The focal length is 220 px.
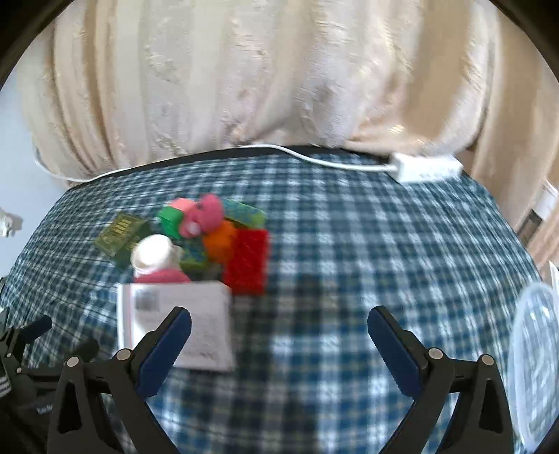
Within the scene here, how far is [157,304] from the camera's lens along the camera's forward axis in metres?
0.141

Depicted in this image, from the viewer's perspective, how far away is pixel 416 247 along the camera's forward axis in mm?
219

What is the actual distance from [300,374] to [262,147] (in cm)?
39.9

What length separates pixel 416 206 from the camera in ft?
0.885

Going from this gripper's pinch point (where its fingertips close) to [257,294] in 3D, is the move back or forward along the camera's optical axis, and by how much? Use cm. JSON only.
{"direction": "forward", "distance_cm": 6.1}

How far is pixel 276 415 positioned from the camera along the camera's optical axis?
0.120m

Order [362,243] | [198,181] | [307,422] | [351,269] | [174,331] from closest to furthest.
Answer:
[174,331] < [307,422] < [351,269] < [362,243] < [198,181]

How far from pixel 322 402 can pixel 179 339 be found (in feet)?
0.367

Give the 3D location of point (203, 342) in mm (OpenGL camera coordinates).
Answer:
(-54, -67, -133)

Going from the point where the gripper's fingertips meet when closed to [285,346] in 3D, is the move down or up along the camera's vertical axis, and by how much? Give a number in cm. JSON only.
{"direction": "down", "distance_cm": 4.3}

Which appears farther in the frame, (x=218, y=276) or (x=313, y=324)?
(x=218, y=276)

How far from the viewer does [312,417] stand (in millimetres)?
117

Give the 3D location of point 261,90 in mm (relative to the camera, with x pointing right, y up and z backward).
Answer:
(-35, 274, -308)

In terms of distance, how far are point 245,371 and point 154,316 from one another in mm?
81

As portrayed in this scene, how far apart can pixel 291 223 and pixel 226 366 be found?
173 millimetres

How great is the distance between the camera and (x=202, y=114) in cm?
34.5

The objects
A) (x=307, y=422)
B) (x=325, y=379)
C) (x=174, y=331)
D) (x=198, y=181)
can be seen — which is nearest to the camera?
(x=174, y=331)

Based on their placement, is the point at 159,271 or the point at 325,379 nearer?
the point at 325,379

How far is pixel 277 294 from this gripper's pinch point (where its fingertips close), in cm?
6.2

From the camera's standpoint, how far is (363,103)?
0.277m

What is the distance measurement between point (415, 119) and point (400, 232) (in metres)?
0.235

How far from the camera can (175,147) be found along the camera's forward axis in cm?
40.8

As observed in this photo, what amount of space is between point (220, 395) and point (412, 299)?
188 mm

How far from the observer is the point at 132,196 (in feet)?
1.078

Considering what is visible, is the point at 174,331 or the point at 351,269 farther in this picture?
the point at 351,269

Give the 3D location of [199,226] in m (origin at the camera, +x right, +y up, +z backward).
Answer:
(-0.073, 0.017, -0.185)

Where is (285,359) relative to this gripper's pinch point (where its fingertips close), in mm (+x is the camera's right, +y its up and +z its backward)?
(3, -51, -21)
